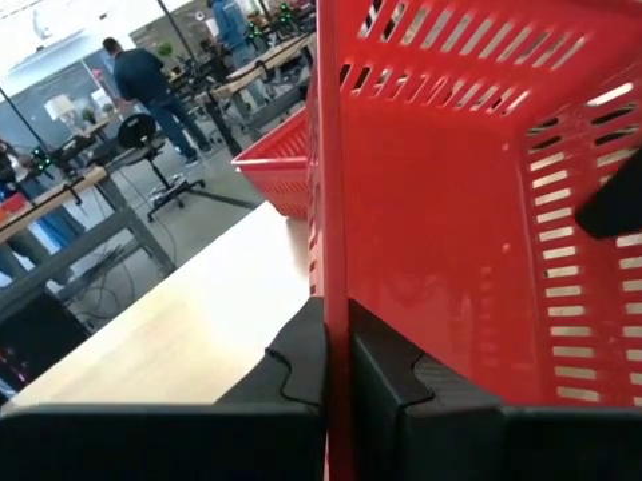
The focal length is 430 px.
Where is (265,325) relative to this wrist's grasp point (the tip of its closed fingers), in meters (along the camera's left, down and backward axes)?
(0.039, 0.033, -0.158)

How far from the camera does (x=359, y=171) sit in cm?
19.8

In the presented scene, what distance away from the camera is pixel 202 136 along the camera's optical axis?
3.888 meters

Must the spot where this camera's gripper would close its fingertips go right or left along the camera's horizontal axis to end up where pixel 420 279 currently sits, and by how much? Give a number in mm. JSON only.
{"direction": "right", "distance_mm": 38}

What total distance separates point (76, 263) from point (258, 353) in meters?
3.070

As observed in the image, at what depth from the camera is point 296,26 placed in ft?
11.744

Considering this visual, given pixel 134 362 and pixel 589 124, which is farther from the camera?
pixel 134 362

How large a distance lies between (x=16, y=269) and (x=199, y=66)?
78.98 inches

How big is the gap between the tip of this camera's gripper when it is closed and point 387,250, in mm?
86

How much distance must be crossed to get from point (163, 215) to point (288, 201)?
387.8 centimetres

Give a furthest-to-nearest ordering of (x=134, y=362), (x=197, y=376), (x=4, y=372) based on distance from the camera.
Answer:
(x=4, y=372) → (x=134, y=362) → (x=197, y=376)

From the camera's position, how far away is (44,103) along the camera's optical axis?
3.638 metres

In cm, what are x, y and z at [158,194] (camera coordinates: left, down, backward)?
(145.6, -41.3, -380.1)

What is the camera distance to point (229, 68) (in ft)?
11.548

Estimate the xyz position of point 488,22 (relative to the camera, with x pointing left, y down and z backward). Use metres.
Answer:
(-0.067, -0.088, -0.178)

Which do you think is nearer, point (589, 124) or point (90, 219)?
point (589, 124)

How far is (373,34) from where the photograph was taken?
7.01 inches

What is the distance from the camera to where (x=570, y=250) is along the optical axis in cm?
19.1

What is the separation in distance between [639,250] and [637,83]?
0.067 meters

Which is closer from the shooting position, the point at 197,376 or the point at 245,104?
the point at 197,376

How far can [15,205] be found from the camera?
2454 millimetres

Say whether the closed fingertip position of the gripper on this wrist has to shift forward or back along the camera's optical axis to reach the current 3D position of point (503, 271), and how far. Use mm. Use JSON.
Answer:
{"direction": "forward", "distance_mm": 91}

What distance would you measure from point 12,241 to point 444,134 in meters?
3.024

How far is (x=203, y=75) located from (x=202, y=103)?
0.223 meters

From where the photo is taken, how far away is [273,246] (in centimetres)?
35.2

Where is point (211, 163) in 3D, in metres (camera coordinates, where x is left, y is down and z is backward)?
(1.051, -0.737, -4.113)

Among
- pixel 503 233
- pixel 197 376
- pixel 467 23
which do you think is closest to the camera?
pixel 467 23
